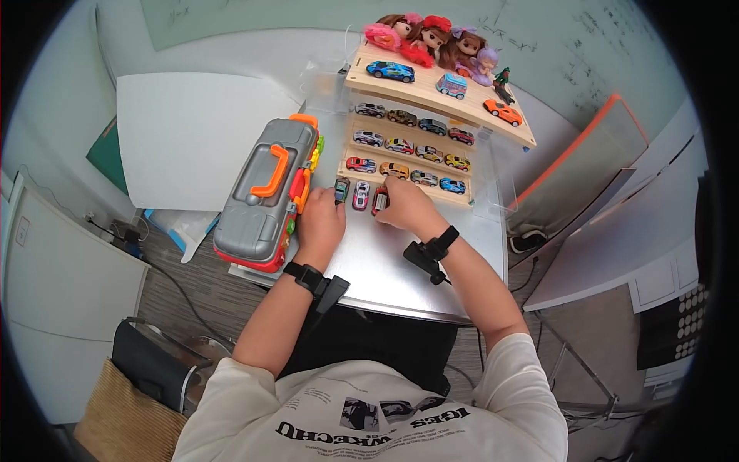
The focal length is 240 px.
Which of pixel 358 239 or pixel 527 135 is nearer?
pixel 527 135

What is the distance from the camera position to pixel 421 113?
556 mm

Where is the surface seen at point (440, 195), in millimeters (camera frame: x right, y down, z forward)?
(199, -83, 516)

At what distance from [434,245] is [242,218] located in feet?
0.952

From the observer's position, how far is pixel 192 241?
3.607 ft

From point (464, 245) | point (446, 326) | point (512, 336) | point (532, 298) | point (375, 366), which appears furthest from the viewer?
point (532, 298)

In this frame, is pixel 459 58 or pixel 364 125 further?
pixel 364 125

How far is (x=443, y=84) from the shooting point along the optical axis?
283mm

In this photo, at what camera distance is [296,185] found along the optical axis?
14.04 inches

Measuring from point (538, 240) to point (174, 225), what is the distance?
7.758 feet

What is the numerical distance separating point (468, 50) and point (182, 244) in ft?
4.835

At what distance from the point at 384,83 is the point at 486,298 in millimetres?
357

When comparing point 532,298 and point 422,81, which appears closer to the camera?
point 422,81

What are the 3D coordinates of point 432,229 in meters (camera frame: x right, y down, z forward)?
(0.123, -0.002, 0.360)

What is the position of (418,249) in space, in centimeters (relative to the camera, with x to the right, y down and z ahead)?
(11.2, 3.2, 40.0)

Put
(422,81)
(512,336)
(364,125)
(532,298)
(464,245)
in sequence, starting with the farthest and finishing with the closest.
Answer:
(532,298), (364,125), (464,245), (422,81), (512,336)

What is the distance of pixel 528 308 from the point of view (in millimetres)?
1168

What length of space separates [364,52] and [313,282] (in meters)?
0.407

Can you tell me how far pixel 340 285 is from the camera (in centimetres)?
38.3

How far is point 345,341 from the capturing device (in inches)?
19.05

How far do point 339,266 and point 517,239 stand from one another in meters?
1.415

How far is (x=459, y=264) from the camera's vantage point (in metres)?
0.346

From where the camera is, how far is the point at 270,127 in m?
0.384
